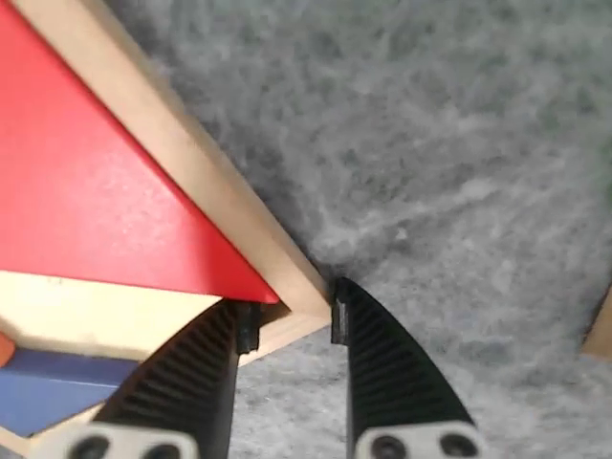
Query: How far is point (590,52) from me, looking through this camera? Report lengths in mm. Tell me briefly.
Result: Point (590,52) lies at roughly 88 millimeters from the camera.
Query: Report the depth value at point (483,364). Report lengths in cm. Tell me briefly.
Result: The estimated depth of point (483,364) from the camera is 14.5 centimeters.
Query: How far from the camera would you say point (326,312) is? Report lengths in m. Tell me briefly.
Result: The distance between the lens and point (326,312) is 0.116 meters.
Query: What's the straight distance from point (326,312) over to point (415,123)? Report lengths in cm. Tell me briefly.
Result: Point (415,123) lies at a distance from point (326,312) of about 5.3 centimeters.
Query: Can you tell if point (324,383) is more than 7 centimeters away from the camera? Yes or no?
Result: yes
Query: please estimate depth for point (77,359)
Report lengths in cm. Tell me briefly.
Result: In camera coordinates, point (77,359) has a depth of 13.6 centimeters.
